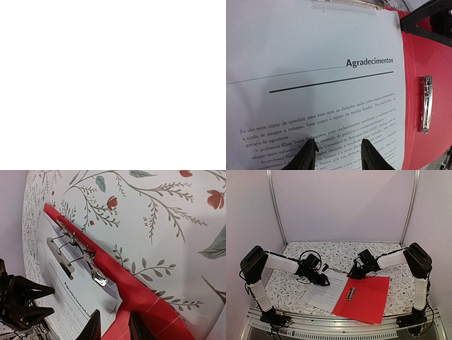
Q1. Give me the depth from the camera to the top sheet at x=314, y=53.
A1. 3.6 inches

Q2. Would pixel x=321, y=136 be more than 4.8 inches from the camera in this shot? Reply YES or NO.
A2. NO

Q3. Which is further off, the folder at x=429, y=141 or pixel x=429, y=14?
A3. The folder at x=429, y=141

